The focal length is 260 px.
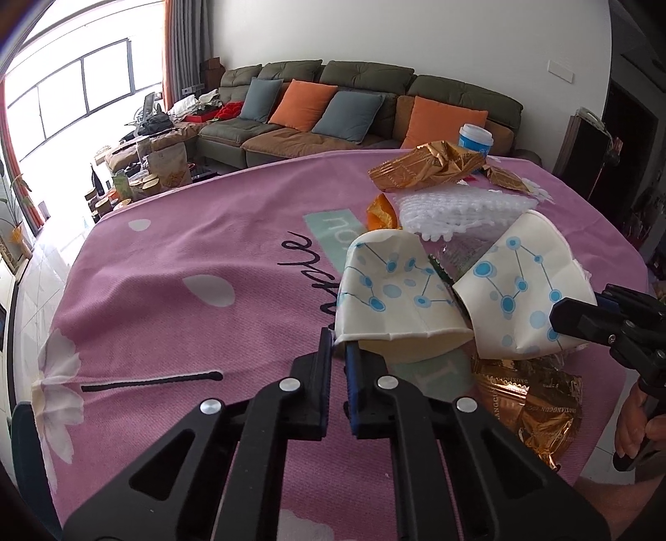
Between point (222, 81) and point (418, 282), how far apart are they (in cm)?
301.2

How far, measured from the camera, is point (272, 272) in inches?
7.58

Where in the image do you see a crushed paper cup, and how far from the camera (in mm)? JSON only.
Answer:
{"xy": [391, 287], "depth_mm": 145}

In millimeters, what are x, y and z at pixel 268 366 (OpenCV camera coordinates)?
(-42, 60, 142)

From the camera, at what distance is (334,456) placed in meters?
0.106

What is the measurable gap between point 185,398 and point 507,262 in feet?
0.686

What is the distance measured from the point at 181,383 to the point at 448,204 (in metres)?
0.231

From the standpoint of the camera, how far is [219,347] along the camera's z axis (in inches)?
5.75

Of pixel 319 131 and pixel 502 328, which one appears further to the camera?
pixel 319 131

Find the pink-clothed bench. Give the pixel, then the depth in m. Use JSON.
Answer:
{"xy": [175, 258], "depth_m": 0.187}

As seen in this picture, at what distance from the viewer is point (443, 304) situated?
0.137 metres

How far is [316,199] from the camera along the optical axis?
27.8 centimetres

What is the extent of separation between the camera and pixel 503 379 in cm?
11.9

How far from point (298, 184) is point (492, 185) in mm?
321

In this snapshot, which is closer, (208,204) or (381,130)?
(208,204)

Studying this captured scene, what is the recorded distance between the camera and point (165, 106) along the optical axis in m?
2.163

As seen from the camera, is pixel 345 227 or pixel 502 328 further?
pixel 345 227

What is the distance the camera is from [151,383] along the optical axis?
4.66 inches

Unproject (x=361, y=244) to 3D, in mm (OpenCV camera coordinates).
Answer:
(15, -13, 158)
